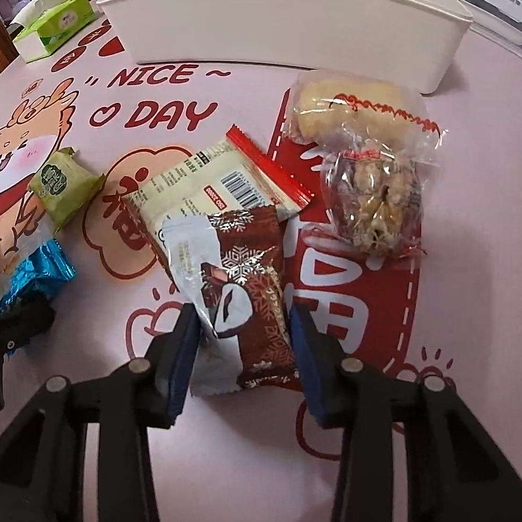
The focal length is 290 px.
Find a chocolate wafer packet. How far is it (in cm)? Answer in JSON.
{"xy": [226, 261], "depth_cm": 12.2}
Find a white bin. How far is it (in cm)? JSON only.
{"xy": [210, 4], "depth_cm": 16.1}
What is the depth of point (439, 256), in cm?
13.0
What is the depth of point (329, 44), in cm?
17.3
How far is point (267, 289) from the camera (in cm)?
11.7
